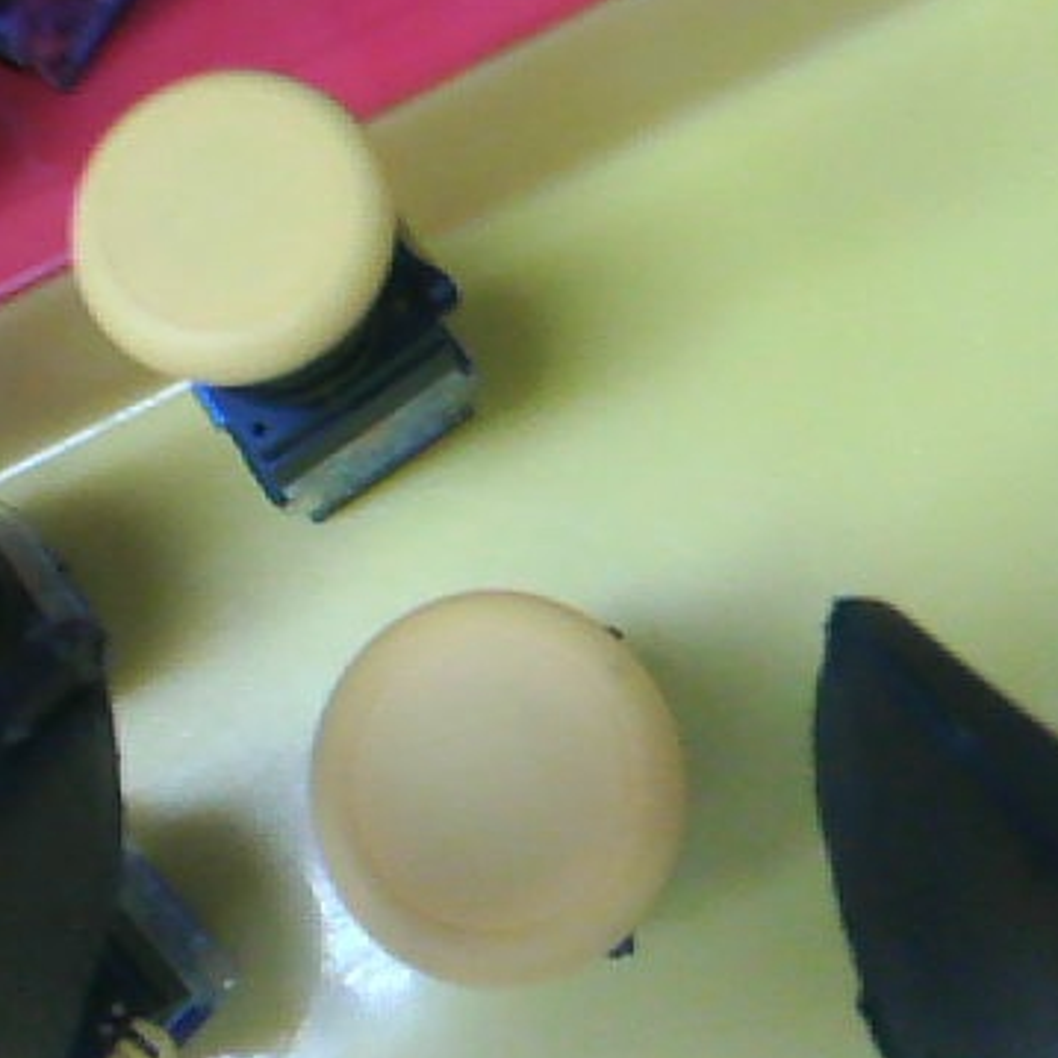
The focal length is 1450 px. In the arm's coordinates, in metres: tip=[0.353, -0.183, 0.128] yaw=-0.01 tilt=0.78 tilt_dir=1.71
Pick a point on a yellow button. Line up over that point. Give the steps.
Yellow button: pixel (234, 213)
Spot straight below the gripper: (539, 770)
Gap right in the image: about -0.033 m
Gap up in the image: about 0.063 m
Image right, in the arm's axes = (cos(yaw), sin(yaw)) = (cos(-0.01), sin(-0.01)) = (1.000, -0.010)
Image up, in the arm's axes = (-sin(yaw), cos(yaw)) = (0.010, 1.000)
Move = gap right * image right + gap up * image up = -0.033 * (1.000, -0.010) + 0.063 * (0.010, 1.000) = (-0.032, 0.063) m
New position = tip + move = (0.353, -0.183) + (-0.032, 0.063) = (0.321, -0.120) m
Distance to move = sqrt((-0.032)^2 + 0.063^2) = 0.071 m
Already lined up (within 0.02 m)? 0.071 >= 0.02, so no
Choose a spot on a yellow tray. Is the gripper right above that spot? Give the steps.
Yellow tray: pixel (932, 254)
Spot straight below the gripper: (539, 770)
Gap right in the image: about 0.059 m
Gap up in the image: about 0.088 m
Image right, in the arm's axes = (cos(yaw), sin(yaw)) = (cos(-0.01), sin(-0.01)) = (1.000, -0.010)
Image up, in the arm's axes = (-sin(yaw), cos(yaw)) = (0.010, 1.000)
Move = gap right * image right + gap up * image up = 0.059 * (1.000, -0.010) + 0.088 * (0.010, 1.000) = (0.060, 0.087) m
New position = tip + move = (0.353, -0.183) + (0.060, 0.087) = (0.413, -0.096) m
Distance to move = sqrt(0.060^2 + 0.087^2) = 0.106 m
Lined up (within 0.02 m)? 0.106 >= 0.02, so no
